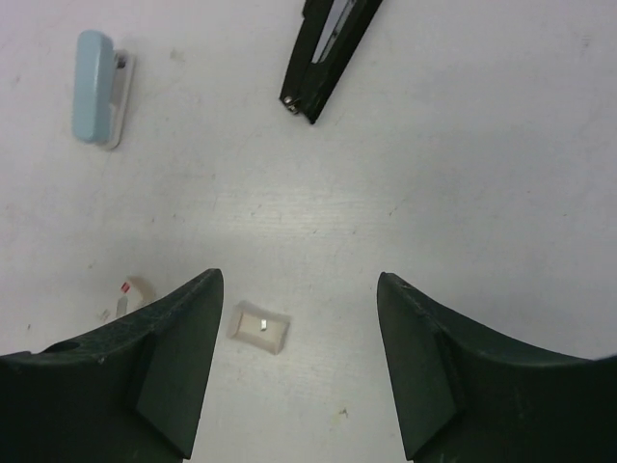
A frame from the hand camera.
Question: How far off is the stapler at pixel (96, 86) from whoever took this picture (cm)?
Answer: ~35.5 cm

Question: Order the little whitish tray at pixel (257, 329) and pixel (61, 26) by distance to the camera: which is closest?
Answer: the little whitish tray at pixel (257, 329)

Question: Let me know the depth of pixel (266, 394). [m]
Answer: ~0.354 m

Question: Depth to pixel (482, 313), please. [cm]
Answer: ~32.7 cm

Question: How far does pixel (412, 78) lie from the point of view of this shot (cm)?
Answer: ~34.8 cm

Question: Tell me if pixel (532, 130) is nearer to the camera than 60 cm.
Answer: yes

